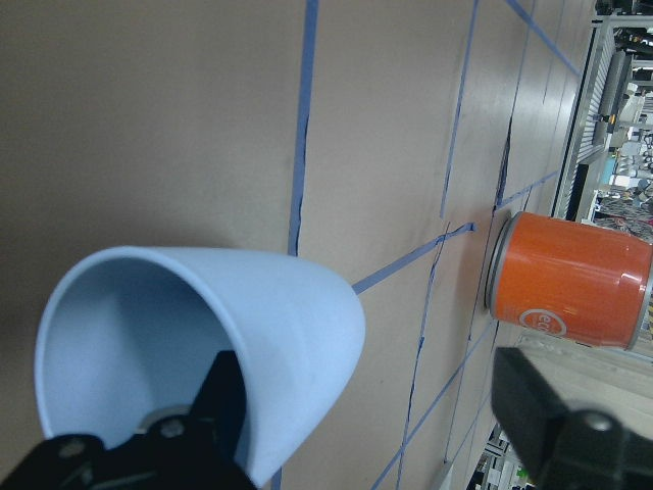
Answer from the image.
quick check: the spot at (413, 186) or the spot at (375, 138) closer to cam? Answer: The spot at (375, 138).
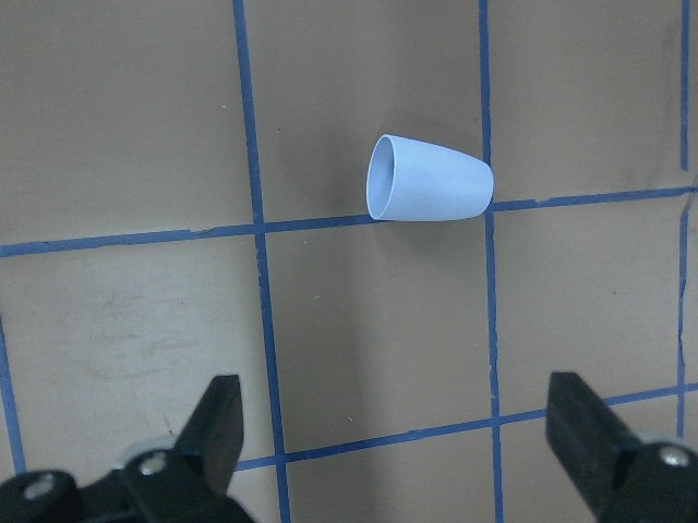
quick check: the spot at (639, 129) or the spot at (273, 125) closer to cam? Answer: The spot at (273, 125).
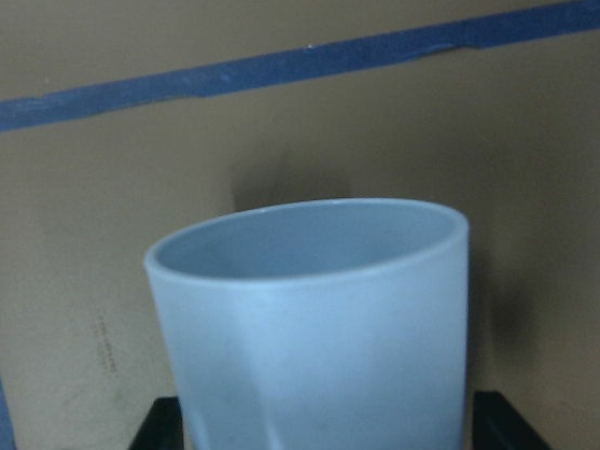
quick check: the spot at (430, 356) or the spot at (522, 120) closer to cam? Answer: The spot at (430, 356).
